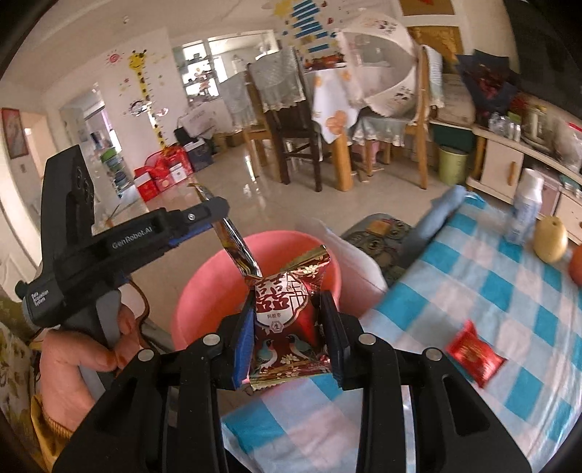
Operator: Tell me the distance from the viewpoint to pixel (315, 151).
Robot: It's 1312 millimetres away.
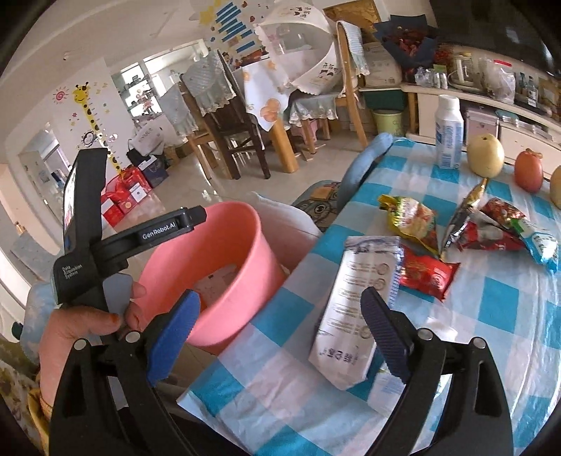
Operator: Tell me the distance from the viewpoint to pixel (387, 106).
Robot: It's 1137 millimetres away.
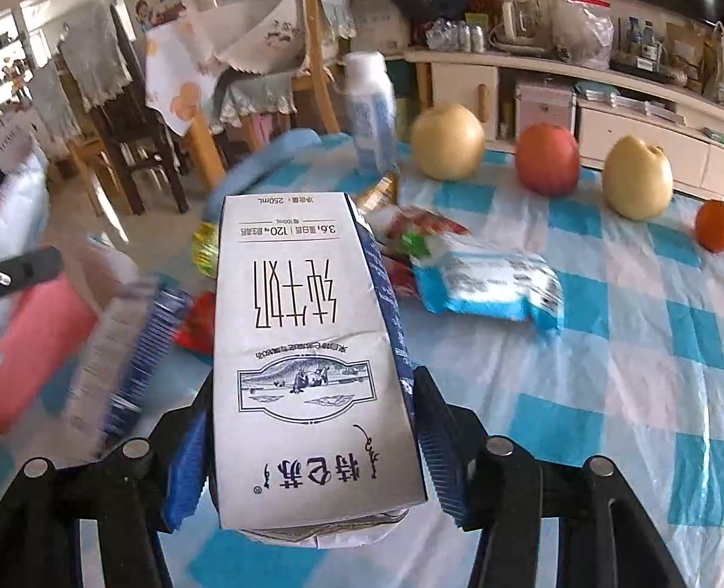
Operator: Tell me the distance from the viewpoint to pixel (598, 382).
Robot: It's 182 millimetres away.
